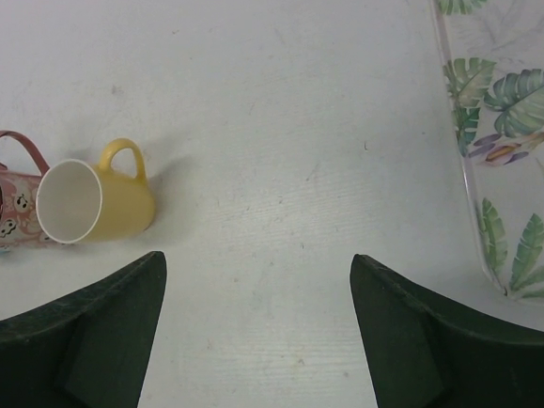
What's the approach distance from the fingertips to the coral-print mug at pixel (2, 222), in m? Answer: 0.141 m from the fingertips.
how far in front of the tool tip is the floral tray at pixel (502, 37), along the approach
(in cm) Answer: The floral tray at pixel (502, 37) is 24.5 cm ahead.
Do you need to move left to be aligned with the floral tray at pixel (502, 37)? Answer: no
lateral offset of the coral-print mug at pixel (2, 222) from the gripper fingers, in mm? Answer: Probably 252 mm to the left.
